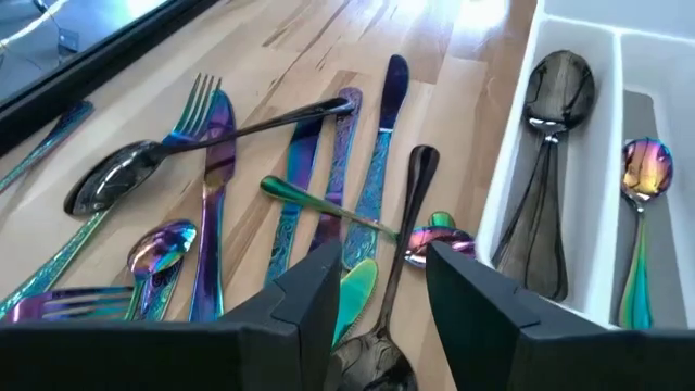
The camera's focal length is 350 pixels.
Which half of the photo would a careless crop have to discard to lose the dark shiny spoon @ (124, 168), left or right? left
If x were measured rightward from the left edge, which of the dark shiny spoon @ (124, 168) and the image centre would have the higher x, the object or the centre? the centre
